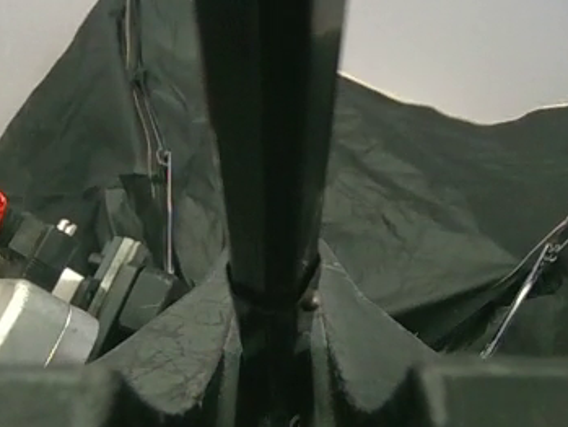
Give the depth of the spot at pixel <259, 201> relative to the camera.
A: 4.6 cm
B: 7.4 cm
-> B
Which is further into the scene, the spot at pixel <513, 395> or the spot at pixel <111, 299>?
A: the spot at pixel <513, 395>
B: the spot at pixel <111, 299>
-> B
Looking at this photo, what's the depth of the spot at pixel <217, 80>?
A: 12.7 cm
B: 6.2 cm
C: 8.8 cm
-> B
